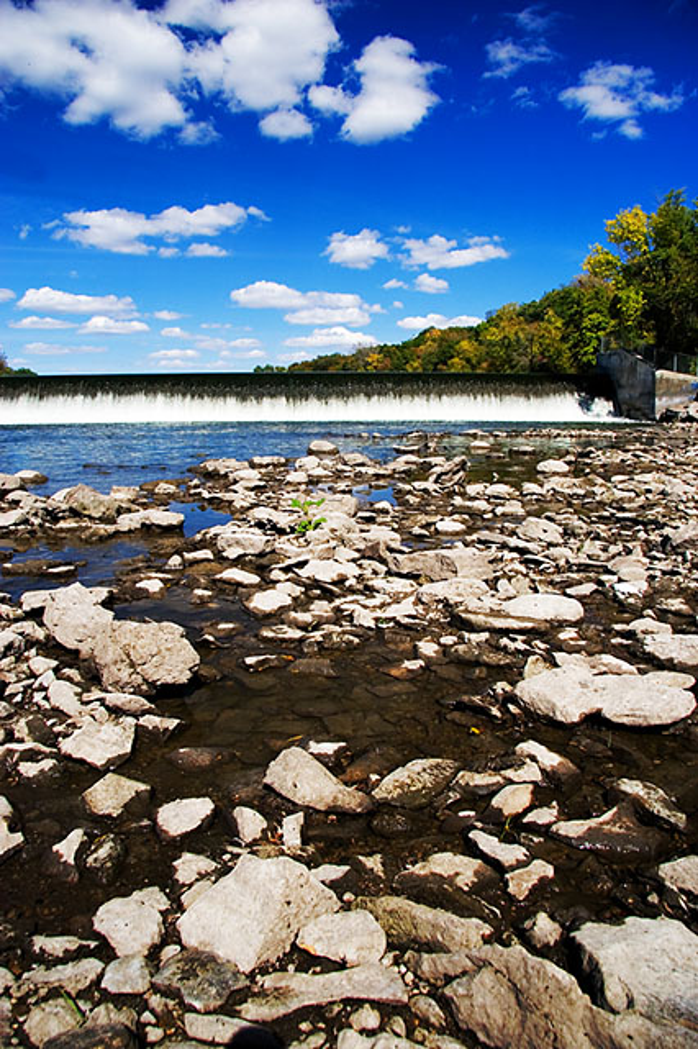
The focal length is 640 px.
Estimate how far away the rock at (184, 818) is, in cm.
330.6
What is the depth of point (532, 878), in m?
2.897
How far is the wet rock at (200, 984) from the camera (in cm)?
235.4
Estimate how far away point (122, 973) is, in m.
2.373
